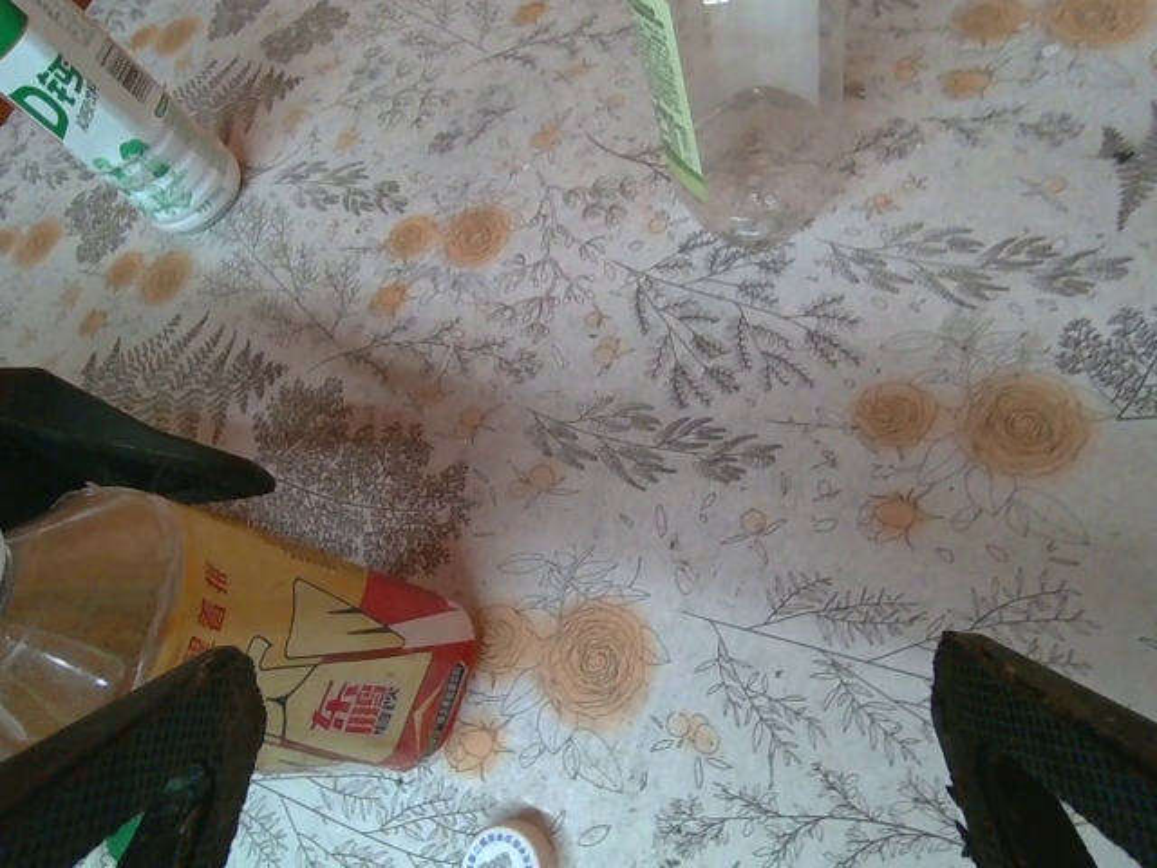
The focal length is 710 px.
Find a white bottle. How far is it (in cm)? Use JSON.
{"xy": [65, 73], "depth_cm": 34.4}
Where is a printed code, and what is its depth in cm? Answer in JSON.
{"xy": [118, 64], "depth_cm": 36.4}
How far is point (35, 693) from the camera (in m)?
0.142
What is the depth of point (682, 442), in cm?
28.1
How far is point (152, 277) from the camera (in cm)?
43.6
